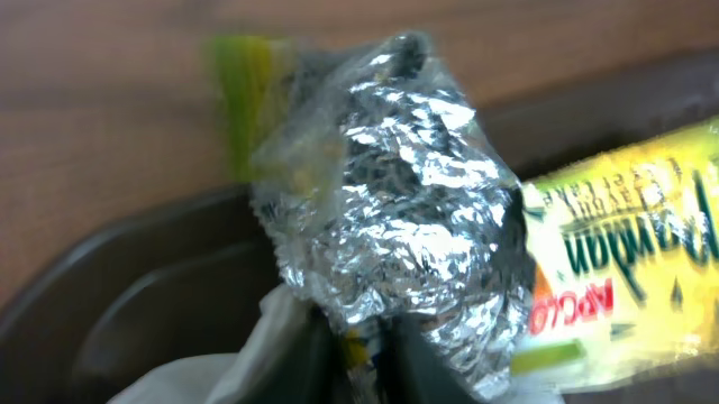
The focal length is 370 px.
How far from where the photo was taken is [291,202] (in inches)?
4.18

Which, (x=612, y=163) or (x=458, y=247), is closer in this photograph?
(x=458, y=247)

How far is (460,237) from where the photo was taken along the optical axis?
10.6cm

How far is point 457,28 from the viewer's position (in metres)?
0.15

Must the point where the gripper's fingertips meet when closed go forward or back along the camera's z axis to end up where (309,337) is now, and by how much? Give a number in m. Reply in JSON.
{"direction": "back", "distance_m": 0.018}

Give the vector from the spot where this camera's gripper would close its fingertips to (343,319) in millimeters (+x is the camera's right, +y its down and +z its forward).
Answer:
(-4, -4, -3)

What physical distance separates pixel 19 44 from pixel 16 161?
0.181 feet

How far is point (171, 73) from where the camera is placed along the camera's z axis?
13.8cm

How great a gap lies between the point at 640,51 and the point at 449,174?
0.11m

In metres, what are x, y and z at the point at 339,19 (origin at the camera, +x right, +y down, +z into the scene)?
(-0.009, -0.077, 0.153)

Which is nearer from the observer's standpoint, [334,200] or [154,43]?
[334,200]

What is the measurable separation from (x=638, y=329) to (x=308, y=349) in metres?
0.12

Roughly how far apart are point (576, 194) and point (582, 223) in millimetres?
10

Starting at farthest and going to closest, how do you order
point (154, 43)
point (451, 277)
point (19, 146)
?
point (154, 43) → point (19, 146) → point (451, 277)

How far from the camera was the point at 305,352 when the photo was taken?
70 mm

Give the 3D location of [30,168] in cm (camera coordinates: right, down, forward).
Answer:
(-11.0, -1.1, 12.0)

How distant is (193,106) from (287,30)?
5.0 cm

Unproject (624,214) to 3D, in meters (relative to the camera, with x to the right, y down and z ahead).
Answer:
(0.090, 0.004, 0.124)

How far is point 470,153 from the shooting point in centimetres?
11.4

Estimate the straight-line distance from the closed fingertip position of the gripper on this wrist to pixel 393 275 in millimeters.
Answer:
17

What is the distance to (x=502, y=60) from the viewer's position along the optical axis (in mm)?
147

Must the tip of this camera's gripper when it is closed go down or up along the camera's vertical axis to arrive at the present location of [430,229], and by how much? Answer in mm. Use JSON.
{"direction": "up", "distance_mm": 26}

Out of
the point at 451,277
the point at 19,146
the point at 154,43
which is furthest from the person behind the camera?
the point at 154,43

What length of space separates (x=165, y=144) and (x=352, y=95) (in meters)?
0.07

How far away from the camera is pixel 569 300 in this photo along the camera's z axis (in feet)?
0.40

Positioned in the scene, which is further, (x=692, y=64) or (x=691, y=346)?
(x=692, y=64)

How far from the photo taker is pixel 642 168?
12.8 centimetres
